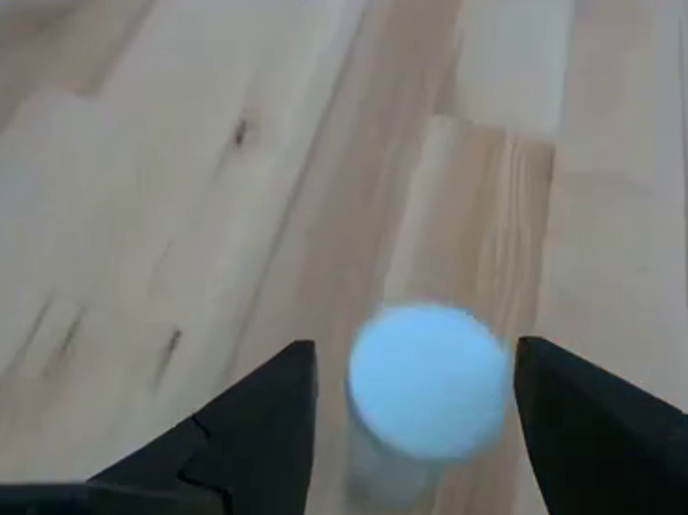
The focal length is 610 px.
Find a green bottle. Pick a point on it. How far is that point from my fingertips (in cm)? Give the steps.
Where the fingertips would meet: pixel (416, 367), depth ~ 11.0 cm
Green bottle: pixel (424, 392), depth ~ 9.0 cm
Ahead = object depth - fingertip depth = 9.0 - 11.0 = -2.0 cm
Right of the fingertips ~ -0.1 cm
Down from the fingertips ~ 0.0 cm
Distance = sqrt(ahead**2 + right**2 + down**2) = sqrt((-2.0)**2 + (-0.1)**2 + 0.0**2) = 2.0 cm
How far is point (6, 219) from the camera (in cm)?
17.5
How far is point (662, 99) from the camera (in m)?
0.217
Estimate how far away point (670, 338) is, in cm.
16.8
